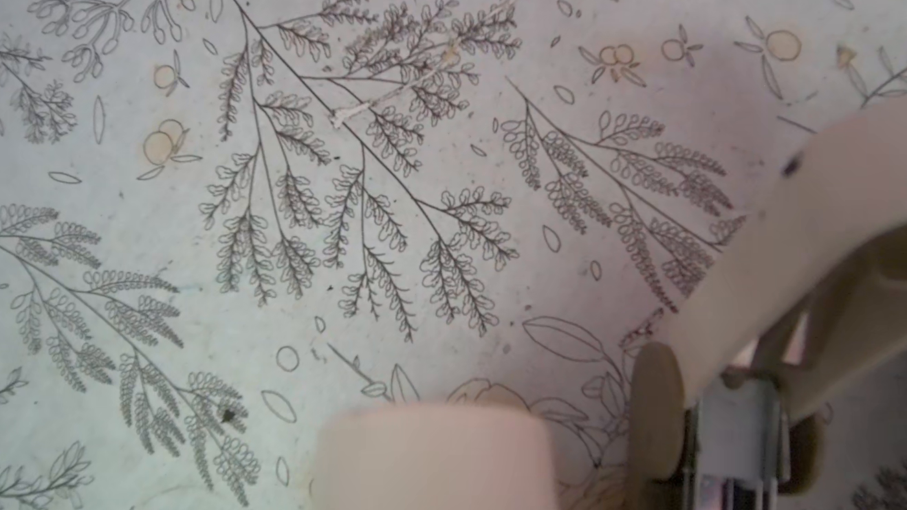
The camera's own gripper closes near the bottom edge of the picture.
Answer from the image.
**Question:** the move, not forward, that aims the claw at the stapler at x=731, y=456? [inches]
**Answer:** Correction is 2.3 inches right and 0.5 inches up.

